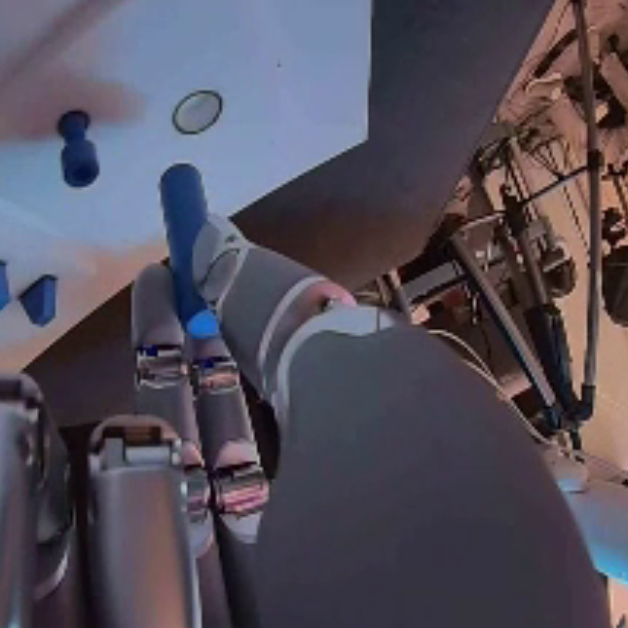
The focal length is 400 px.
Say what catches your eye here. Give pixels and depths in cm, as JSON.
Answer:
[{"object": "small standing blue peg", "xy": [77, 147], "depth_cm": 11.7}]

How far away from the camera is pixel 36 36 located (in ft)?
0.302

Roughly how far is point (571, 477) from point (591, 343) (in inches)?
10.44

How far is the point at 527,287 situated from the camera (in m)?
0.676

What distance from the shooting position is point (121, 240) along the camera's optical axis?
206 mm

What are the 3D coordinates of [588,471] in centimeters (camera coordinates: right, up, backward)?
(34.6, -14.2, -40.4)

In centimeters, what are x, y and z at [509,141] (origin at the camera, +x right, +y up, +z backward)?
(70.2, 52.3, -131.1)

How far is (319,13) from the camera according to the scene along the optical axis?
0.484 feet

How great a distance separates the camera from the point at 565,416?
0.612 meters

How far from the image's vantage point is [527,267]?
649 millimetres

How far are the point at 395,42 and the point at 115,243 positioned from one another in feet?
0.563

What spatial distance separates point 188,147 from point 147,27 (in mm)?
63

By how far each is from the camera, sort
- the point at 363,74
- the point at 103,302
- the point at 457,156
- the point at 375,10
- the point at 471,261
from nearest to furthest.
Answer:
the point at 375,10 → the point at 363,74 → the point at 103,302 → the point at 457,156 → the point at 471,261

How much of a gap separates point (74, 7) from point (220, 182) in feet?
0.408

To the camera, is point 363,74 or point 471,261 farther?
point 471,261

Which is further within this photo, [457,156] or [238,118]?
[457,156]

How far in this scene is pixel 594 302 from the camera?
573mm

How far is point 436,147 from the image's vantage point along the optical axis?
317 millimetres
